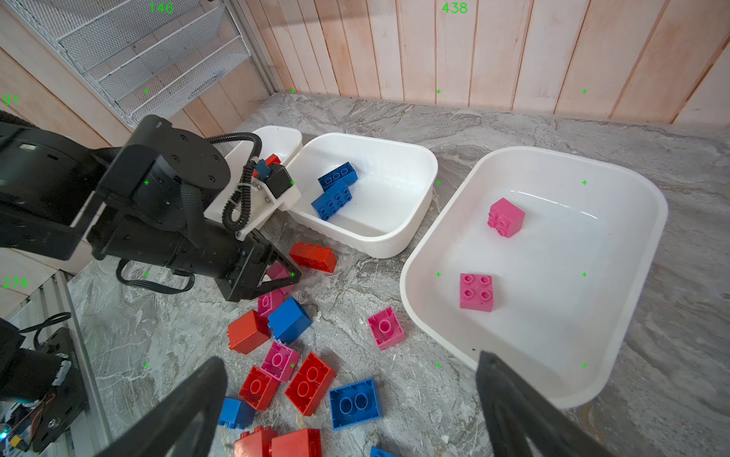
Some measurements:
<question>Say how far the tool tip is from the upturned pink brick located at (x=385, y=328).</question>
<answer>0.210 m</answer>
